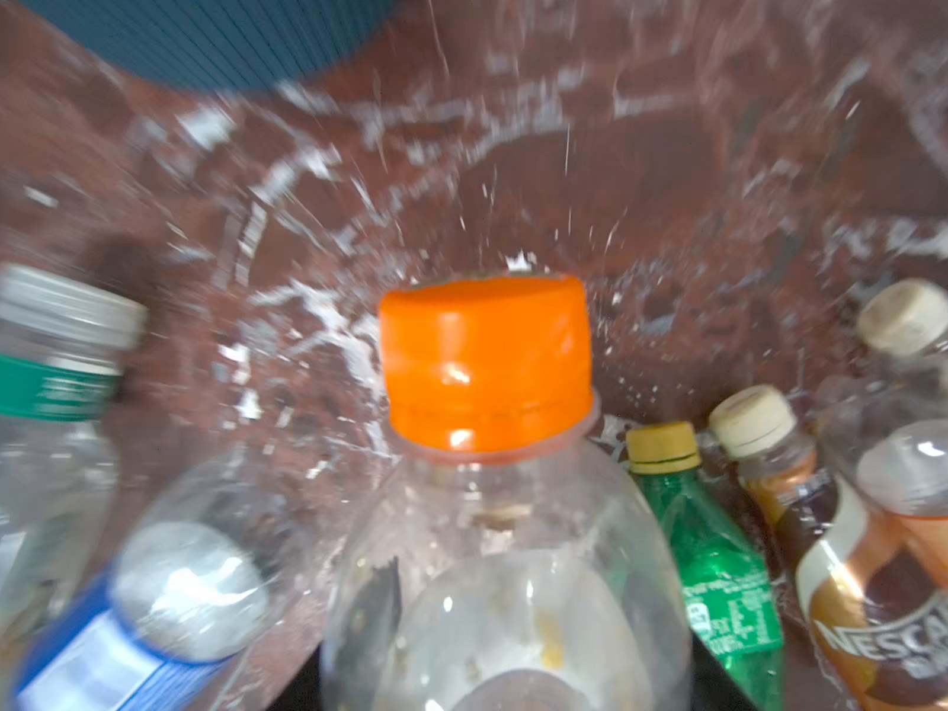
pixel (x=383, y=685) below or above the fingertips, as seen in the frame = Below
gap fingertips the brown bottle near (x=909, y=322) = 0.215 m
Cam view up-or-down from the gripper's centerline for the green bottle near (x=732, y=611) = Down
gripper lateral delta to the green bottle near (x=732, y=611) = 0.093 m right
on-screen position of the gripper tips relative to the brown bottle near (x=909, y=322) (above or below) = Below
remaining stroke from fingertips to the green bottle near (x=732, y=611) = 0.043 m
